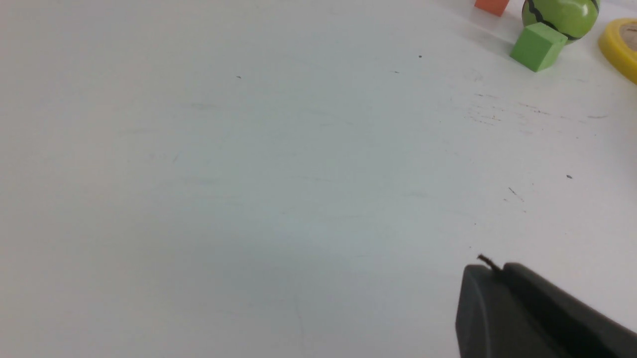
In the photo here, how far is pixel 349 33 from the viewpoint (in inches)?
17.40

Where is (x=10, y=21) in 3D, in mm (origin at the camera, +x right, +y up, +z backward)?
(-238, 125, -343)

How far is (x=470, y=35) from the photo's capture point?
19.54 inches

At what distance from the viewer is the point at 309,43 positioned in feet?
1.35

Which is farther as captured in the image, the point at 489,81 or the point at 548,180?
the point at 489,81

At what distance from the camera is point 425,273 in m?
0.25

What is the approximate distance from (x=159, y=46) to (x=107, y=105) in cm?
8.5

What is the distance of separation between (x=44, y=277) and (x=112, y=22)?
0.24 meters

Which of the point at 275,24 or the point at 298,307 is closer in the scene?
the point at 298,307

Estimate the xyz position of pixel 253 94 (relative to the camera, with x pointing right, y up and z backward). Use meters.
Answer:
(-0.051, 0.068, -0.339)

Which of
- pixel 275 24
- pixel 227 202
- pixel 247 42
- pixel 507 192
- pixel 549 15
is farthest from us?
pixel 549 15

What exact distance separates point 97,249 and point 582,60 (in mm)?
525

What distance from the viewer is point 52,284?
0.670 feet

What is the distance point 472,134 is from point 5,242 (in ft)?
1.03

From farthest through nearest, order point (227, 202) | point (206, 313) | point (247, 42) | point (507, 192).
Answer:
point (247, 42)
point (507, 192)
point (227, 202)
point (206, 313)

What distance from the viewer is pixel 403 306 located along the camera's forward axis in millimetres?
234

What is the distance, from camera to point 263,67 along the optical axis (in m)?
0.37

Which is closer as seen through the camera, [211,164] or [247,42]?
[211,164]

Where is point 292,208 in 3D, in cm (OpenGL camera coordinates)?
(-1.7, -1.4, -26.5)

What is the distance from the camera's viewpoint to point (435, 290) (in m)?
0.24

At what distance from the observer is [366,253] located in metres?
0.25

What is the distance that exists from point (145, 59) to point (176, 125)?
3.19 inches

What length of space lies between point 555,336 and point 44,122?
29.2 centimetres
